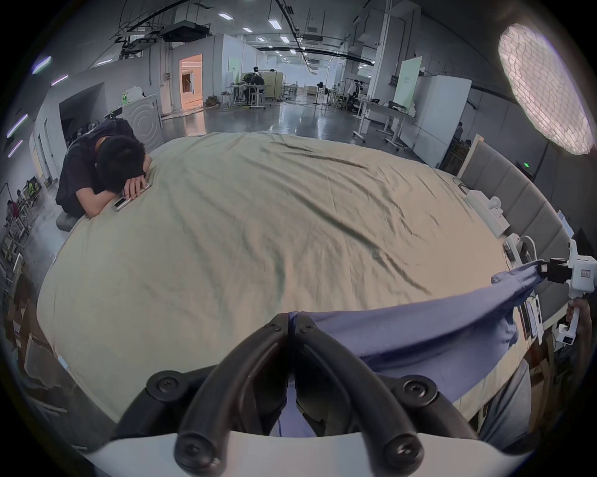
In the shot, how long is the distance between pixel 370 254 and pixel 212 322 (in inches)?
12.10

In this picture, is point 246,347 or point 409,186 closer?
point 246,347

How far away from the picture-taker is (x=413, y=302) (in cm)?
27.2

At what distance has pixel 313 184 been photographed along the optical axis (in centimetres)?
48.5

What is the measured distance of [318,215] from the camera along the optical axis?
39.6cm

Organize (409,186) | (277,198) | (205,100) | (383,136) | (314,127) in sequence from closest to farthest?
(277,198) < (409,186) < (314,127) < (383,136) < (205,100)

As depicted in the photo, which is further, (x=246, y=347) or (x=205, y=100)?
(x=205, y=100)

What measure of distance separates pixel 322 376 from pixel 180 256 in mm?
323

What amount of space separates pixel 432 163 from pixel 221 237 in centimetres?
338.5

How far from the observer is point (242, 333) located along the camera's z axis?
21.7 centimetres

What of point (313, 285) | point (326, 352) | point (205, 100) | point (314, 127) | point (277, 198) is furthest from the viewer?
point (205, 100)

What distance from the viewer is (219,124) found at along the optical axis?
294.7 cm

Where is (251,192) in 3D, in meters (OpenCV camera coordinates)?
(-0.119, -0.119, 0.431)

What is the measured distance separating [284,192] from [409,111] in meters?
3.914

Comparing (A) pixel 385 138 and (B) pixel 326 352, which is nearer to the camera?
(B) pixel 326 352

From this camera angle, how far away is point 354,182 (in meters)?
0.525

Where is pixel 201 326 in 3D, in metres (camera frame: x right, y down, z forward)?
(-0.142, 0.127, 0.213)

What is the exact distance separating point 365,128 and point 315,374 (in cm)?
407.2

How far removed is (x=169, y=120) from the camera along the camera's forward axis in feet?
11.762

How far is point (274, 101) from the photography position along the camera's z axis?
499.5 centimetres

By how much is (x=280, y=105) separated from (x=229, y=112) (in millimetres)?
1736

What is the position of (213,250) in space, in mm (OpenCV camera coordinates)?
(-158, 20, 304)

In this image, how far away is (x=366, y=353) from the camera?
12.6 centimetres
